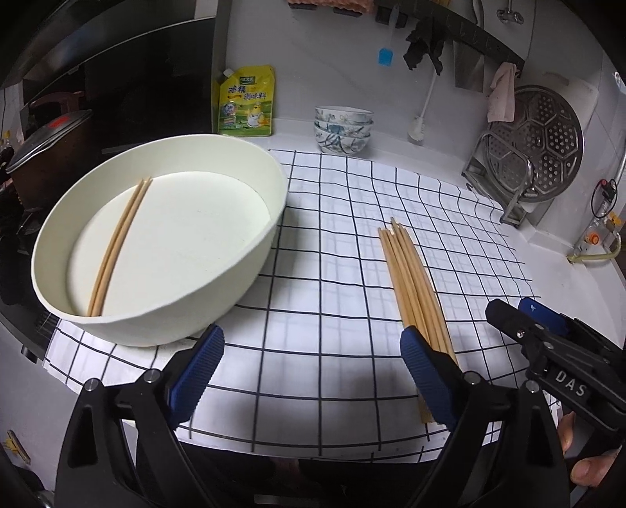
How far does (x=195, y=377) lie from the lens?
0.254 feet

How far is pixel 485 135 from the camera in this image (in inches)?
17.93

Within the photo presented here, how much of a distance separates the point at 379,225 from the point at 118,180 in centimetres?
38.8

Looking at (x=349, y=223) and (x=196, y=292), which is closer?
(x=196, y=292)

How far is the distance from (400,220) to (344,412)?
0.909 feet

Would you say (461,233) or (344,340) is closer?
(344,340)

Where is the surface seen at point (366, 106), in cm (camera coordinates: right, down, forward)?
(12.6, -36.8, 47.1)

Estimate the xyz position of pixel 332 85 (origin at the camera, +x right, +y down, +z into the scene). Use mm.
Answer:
(45, -402, 437)

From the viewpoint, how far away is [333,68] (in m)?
0.406

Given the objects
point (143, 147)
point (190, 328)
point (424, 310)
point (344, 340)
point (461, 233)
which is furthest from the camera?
point (461, 233)

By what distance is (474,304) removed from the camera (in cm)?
25.5

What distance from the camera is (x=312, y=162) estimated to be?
15.73 inches

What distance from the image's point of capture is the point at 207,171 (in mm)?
311

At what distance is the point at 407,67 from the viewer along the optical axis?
38.3 centimetres

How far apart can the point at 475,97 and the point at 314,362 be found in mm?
691

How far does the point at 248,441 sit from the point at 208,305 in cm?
10.3

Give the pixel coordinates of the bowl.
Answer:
(258, 254)

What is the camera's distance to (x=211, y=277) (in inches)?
5.21
